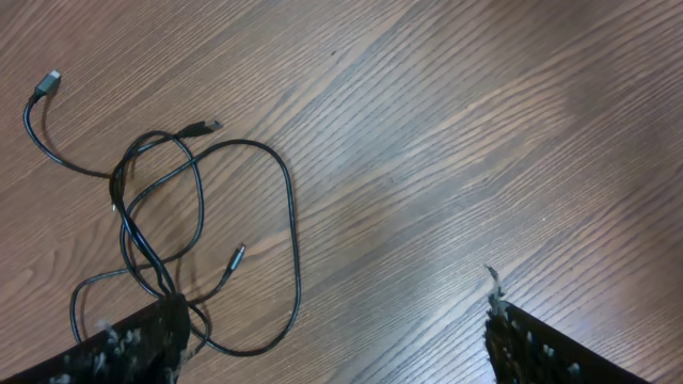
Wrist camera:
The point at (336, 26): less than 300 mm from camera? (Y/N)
N
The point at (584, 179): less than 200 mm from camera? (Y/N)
N
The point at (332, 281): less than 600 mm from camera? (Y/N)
Y
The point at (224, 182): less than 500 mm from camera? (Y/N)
Y
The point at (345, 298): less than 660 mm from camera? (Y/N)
Y
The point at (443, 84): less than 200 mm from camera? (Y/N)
N
